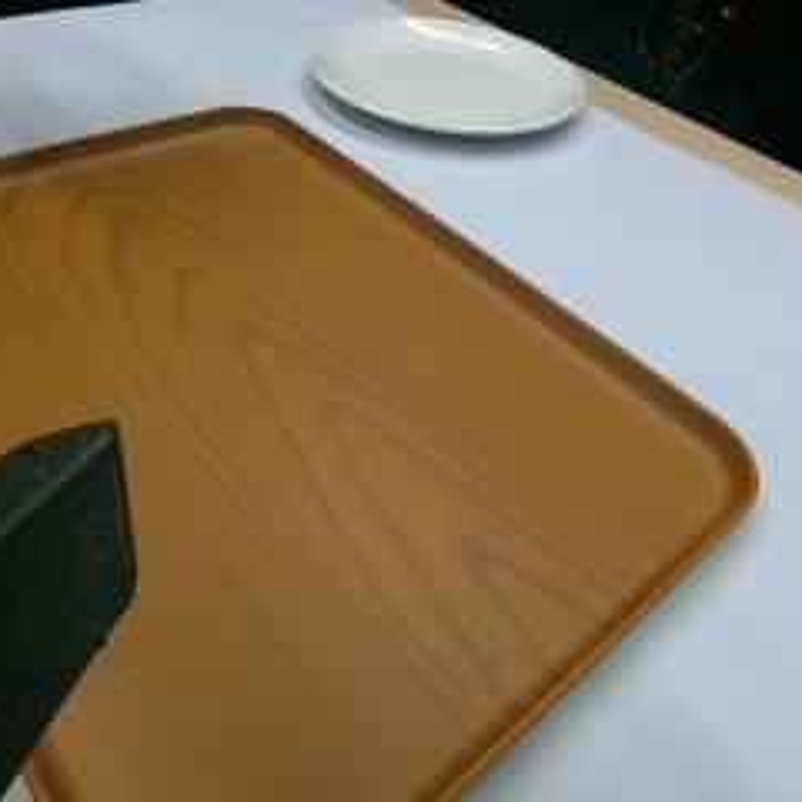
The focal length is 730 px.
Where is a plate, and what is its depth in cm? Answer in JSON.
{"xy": [449, 78], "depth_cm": 54.3}
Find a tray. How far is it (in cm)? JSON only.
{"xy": [265, 385], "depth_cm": 30.0}
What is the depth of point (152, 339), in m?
0.31
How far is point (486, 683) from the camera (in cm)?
22.2
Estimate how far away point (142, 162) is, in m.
0.41
